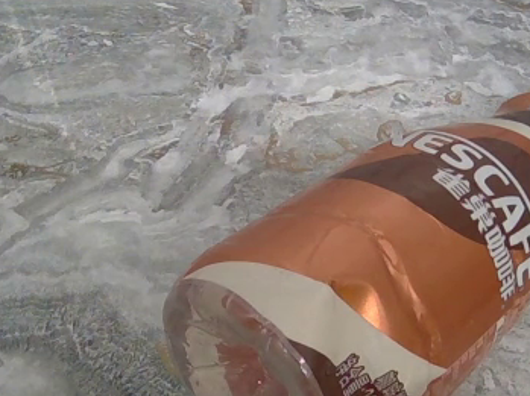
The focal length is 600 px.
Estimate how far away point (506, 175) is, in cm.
13.7
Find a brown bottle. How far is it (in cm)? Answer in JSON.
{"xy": [389, 290], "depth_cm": 11.3}
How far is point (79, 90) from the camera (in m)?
0.255
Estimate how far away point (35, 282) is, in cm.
19.3
